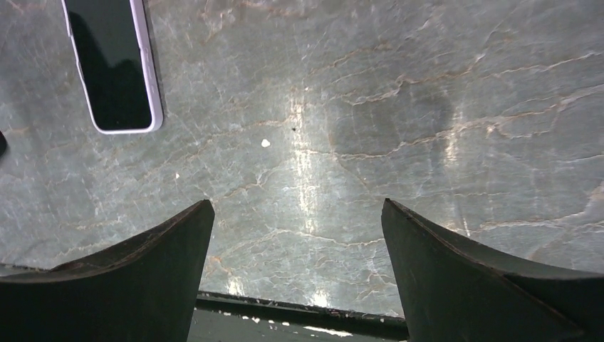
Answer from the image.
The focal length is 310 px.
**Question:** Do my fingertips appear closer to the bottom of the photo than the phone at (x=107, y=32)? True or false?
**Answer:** True

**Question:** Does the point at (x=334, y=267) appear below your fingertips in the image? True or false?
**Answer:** True

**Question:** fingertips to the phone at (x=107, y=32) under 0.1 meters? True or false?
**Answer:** False

